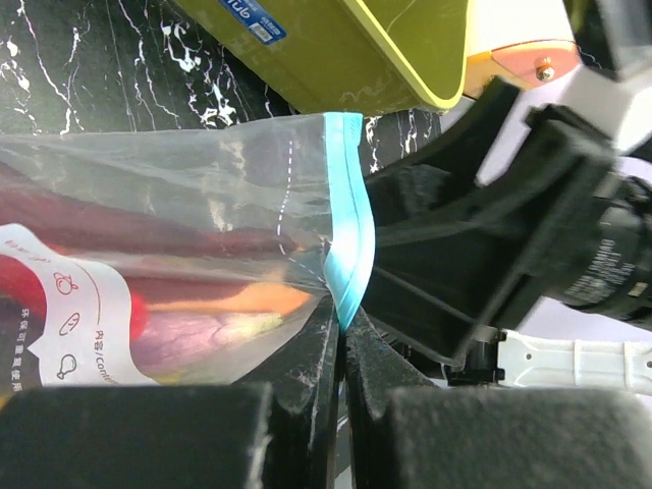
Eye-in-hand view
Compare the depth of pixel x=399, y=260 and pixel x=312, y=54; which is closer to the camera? Pixel x=399, y=260 is nearer.
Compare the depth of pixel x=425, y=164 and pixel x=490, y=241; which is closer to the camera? Pixel x=490, y=241 is nearer.
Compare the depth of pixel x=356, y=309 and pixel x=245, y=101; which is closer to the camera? Pixel x=356, y=309 is nearer.
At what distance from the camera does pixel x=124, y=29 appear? About 35.3 cm from the camera.
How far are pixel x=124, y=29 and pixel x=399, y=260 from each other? ~31.4 cm
